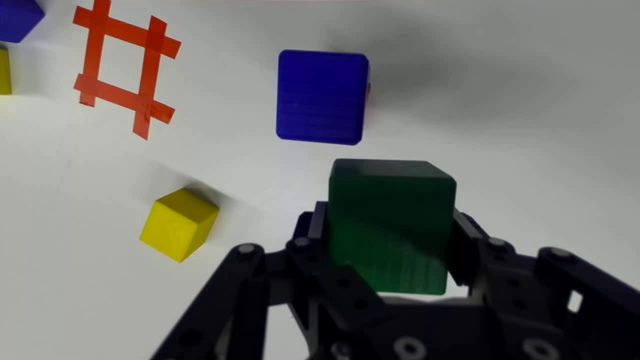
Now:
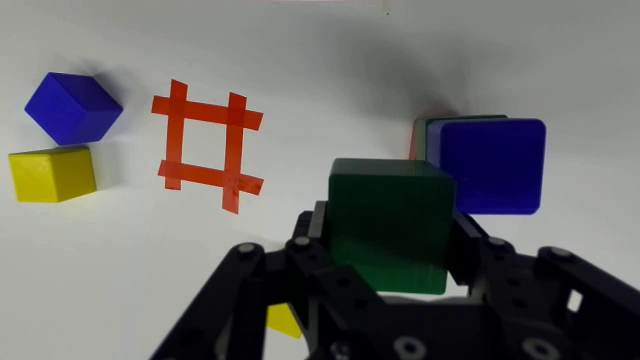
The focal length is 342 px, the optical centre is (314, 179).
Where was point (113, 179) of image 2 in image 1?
[28, 85]
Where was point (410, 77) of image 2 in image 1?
[323, 29]
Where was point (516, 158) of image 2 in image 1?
[338, 86]
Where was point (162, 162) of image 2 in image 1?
[78, 75]
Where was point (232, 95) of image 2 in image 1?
[153, 18]
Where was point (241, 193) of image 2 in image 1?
[151, 119]
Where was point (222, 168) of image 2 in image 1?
[136, 91]
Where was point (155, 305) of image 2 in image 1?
[59, 219]
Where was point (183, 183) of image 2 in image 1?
[97, 100]
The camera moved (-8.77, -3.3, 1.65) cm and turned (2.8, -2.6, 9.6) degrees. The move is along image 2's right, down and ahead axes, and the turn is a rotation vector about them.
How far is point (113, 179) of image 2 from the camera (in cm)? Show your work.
Match in image 1: (28, 85)
Lens distortion: small
Corrected for the turn = (28, 85) rotated by (-2.8, 2.6, -9.6) degrees = (46, 151)
Parallax in x = 46 − 113 = -67 px
Pixels from centre = 46 − 314 = -268 px
Depth = (focal length × move right − pixels from centre × move ahead) / parallax = (342 × (-8.77) − (-268) × 1.65) / (-67) = (-2999.34 − (-442.2)) / (-67) = -2557.14 / (-67) = 38.2 cm
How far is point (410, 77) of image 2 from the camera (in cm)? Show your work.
Match in image 1: (323, 29)
Lens distortion: small
Corrected for the turn = (323, 29) rotated by (-2.8, 2.6, -9.6) degrees = (315, 48)
Parallax in x = 315 − 410 = -95 px
Pixels from centre = 315 − 314 = 1 px
Depth = (focal length × move right − pixels from centre × move ahead) / parallax = (342 × (-8.77) − 1 × 1.65) / (-95) = (-2999.34 − 1.65) / (-95) = -3000.99 / (-95) = 31.6 cm
